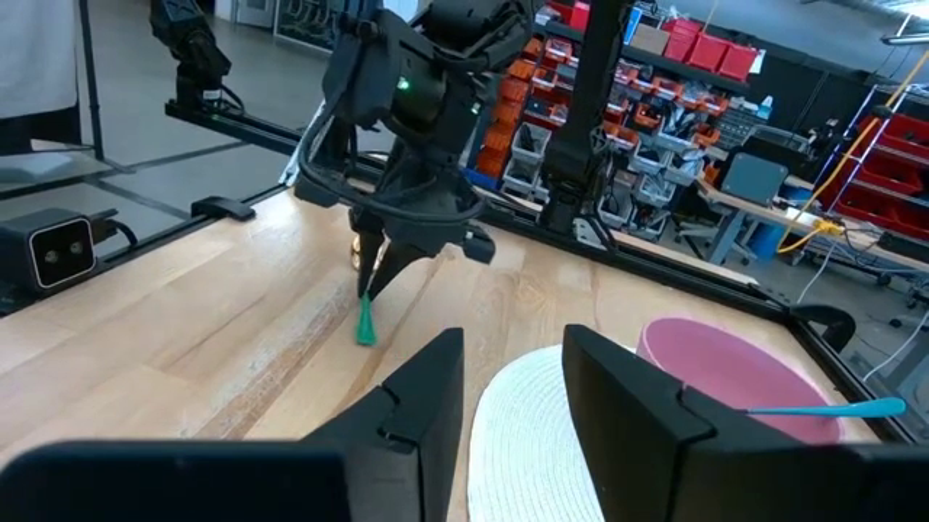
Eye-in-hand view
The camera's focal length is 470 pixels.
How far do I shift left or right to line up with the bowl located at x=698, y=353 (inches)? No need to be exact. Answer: Right by 8 inches.
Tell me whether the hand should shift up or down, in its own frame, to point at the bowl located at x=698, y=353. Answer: Down.
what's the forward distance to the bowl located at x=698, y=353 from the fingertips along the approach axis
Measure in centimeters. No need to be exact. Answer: Approximately 28 centimeters.
